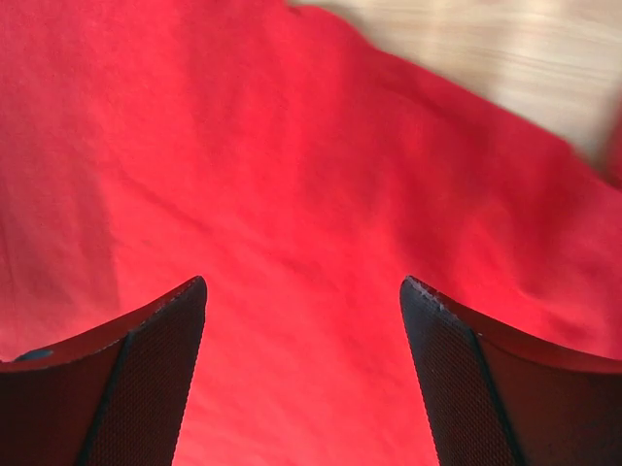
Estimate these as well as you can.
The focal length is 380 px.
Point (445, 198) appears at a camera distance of 171 millimeters.
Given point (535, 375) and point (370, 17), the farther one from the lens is point (370, 17).
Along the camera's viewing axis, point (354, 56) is 154 millimeters out.
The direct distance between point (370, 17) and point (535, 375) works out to 138 millimeters.
